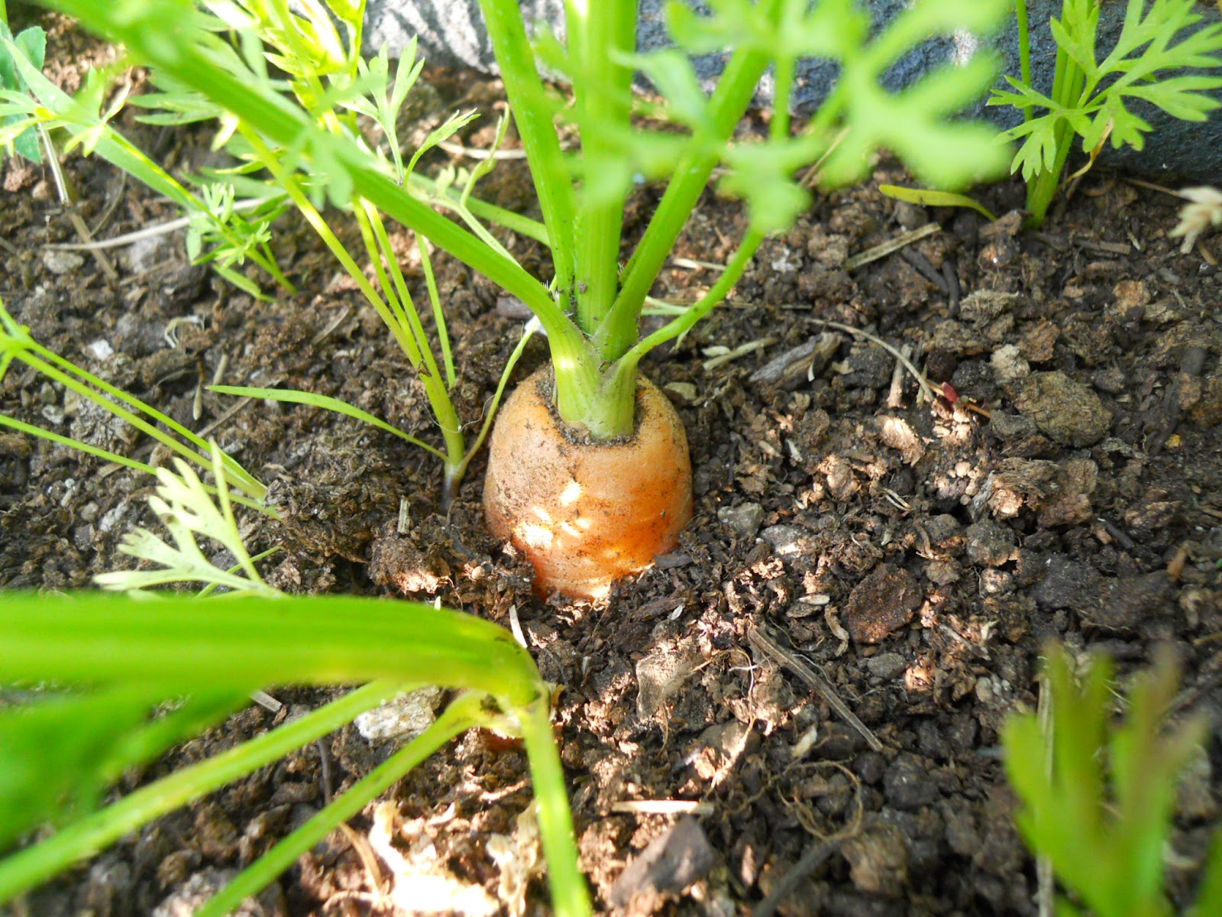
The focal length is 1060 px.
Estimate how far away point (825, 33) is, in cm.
11.7
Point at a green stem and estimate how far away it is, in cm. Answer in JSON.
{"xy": [678, 202], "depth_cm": 15.2}
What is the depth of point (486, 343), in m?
0.219
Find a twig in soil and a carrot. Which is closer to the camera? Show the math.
Twig in soil: at (140, 232), depth ≈ 24.4 cm
Carrot: at (586, 489), depth ≈ 18.7 cm
Depths: 18.7 < 24.4
Closer to the camera: carrot
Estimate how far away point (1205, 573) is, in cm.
16.6
